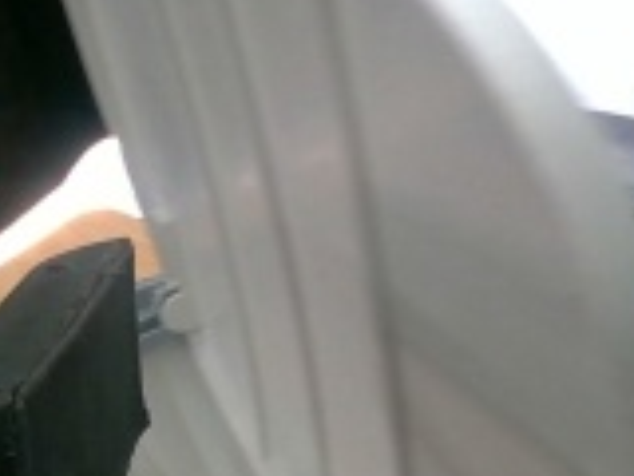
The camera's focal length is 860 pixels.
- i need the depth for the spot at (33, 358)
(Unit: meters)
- Looks like 0.075 meters.
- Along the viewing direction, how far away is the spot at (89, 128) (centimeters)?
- It's 167.3 centimeters away.
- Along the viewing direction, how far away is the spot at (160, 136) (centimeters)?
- Roughly 17.8 centimeters.
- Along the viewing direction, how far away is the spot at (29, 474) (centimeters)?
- Close to 7.1 centimeters.
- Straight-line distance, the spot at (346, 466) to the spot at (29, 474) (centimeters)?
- It comes to 9.5 centimeters.
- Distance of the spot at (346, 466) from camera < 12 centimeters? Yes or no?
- no
